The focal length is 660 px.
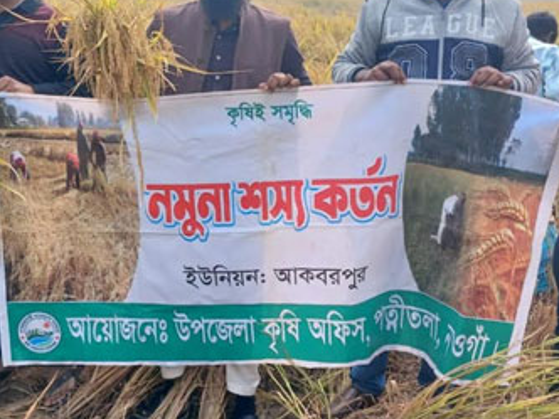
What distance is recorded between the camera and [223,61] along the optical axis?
2391 mm

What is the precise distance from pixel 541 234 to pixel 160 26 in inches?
59.0

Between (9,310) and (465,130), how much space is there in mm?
1689

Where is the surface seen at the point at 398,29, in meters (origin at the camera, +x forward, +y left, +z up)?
(2.44, -0.43, 0.66)

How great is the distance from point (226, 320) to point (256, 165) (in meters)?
0.55

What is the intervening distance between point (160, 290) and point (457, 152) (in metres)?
1.11

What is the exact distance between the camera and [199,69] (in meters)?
2.37

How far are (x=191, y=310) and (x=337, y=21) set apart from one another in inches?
411

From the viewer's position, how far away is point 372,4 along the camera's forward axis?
249 cm

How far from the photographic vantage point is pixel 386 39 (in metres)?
2.47

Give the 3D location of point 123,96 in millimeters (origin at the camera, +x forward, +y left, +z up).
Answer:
(2179, 522, 378)

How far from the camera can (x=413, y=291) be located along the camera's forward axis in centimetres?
231

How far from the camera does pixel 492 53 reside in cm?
240

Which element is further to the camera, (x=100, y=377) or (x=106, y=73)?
(x=100, y=377)

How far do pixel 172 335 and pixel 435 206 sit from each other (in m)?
1.01

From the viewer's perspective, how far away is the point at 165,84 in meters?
2.33

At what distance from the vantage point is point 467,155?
2187 millimetres

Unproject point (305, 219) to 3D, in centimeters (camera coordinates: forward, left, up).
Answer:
(229, -9, -3)

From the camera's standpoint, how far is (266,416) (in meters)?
2.55
